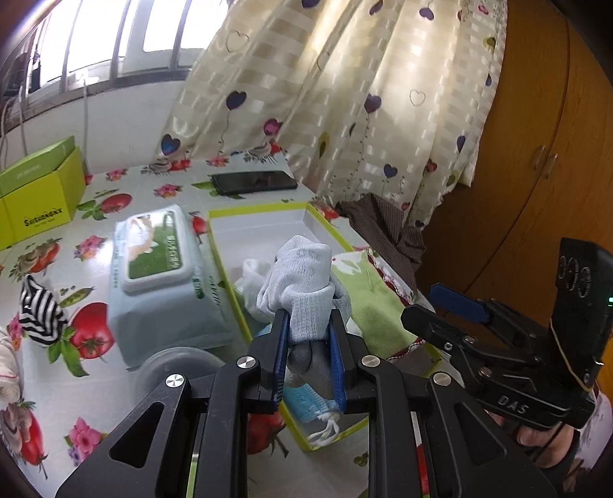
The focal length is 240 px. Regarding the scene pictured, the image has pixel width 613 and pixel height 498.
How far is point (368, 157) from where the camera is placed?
2.221 ft

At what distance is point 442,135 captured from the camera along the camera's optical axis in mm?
611

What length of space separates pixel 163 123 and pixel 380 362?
21.80 inches

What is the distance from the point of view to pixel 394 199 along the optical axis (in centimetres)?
76.1

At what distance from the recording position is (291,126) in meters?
0.499

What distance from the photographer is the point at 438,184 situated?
0.712 meters

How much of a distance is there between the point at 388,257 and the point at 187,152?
54.0cm

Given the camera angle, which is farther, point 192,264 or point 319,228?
point 319,228

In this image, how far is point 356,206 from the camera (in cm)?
65.0

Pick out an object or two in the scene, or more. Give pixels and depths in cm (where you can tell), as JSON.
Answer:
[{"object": "lime-green carton", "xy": [38, 199]}, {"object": "pale grey sock", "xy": [302, 276], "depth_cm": 11.9}, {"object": "black phone", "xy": [254, 182], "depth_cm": 43.2}, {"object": "striped sock", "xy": [40, 310]}]

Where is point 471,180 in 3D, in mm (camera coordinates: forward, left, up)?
(683, -620, 285)

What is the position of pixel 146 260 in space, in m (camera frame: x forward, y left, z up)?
(0.159, 0.127, -0.003)

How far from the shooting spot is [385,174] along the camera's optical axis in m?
0.707

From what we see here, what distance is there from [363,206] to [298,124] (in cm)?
29.1

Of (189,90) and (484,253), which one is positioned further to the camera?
(484,253)

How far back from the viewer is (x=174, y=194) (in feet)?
1.170

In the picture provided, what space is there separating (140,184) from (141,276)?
0.330 metres

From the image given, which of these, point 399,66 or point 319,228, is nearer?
point 319,228
